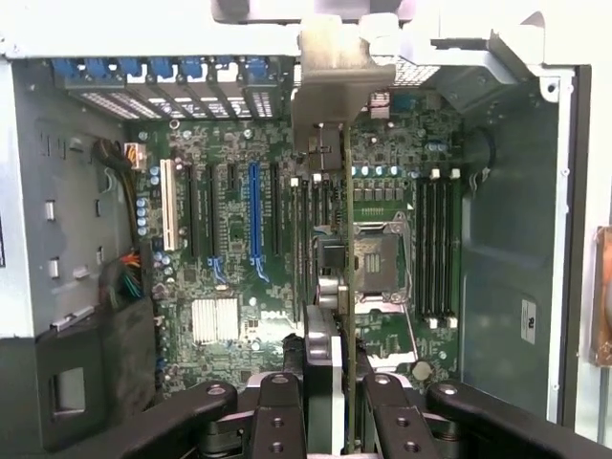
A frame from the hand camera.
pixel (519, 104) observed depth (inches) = 11
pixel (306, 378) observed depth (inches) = 5
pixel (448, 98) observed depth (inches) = 12
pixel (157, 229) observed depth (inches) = 14
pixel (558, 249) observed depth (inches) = 9
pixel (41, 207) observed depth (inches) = 9
